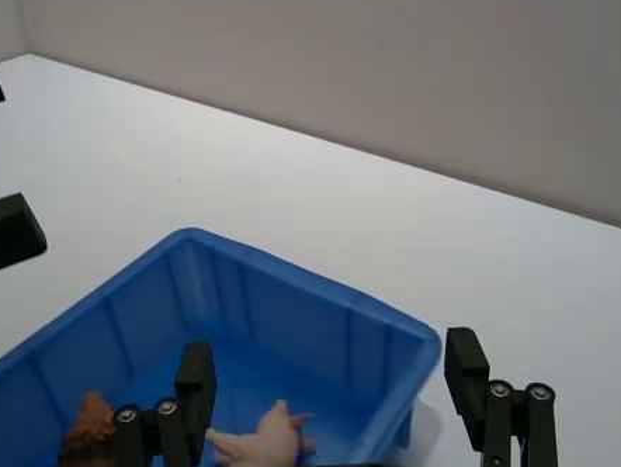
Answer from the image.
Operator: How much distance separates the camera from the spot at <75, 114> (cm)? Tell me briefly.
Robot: Around 65.0cm.
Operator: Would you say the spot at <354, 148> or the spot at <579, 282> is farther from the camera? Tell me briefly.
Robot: Probably the spot at <354, 148>.
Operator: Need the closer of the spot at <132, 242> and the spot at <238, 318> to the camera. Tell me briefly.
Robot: Going with the spot at <238, 318>.
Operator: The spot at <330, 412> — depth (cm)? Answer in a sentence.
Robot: That's 32.5cm.
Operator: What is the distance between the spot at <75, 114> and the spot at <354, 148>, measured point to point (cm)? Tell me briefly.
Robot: About 33.8cm.
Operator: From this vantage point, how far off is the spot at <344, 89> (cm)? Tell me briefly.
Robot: 54.2cm or so.
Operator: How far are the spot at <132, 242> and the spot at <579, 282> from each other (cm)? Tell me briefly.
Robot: Roughly 35.0cm.
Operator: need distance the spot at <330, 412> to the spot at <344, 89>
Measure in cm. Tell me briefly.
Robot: 32.9cm
